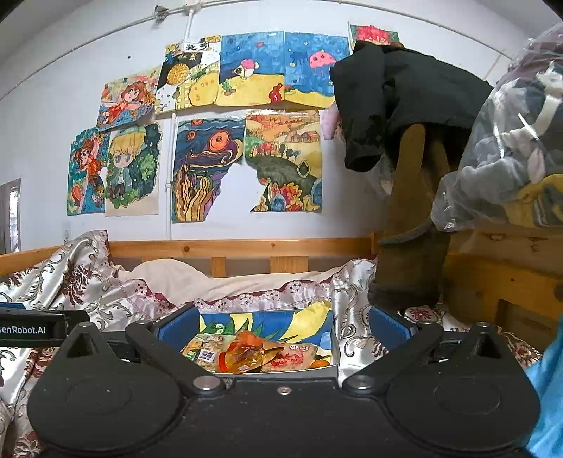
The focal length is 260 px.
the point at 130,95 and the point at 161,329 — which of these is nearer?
the point at 161,329

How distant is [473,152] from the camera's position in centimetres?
24.9

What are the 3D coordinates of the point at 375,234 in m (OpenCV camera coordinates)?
(0.287, -0.029, 0.798)

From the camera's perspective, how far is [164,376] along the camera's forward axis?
0.176ft

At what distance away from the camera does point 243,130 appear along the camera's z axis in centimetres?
85.2

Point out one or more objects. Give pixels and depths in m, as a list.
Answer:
- pink-printed pack [296,359]: 0.387 m
- orange wrapper [246,354]: 0.400 m

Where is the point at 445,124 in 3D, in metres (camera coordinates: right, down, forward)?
(0.294, -0.217, 0.381)

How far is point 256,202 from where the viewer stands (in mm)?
874

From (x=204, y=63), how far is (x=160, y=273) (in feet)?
2.61

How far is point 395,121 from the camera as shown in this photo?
0.45 m

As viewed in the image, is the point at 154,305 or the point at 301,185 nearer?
the point at 154,305

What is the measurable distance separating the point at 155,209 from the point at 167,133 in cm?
28.6

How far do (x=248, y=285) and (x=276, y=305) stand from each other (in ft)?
0.39

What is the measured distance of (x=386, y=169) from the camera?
576mm

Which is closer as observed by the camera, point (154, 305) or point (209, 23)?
point (154, 305)

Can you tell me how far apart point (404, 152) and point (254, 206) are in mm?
552

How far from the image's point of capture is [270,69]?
0.82 meters

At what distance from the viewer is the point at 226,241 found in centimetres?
82.1
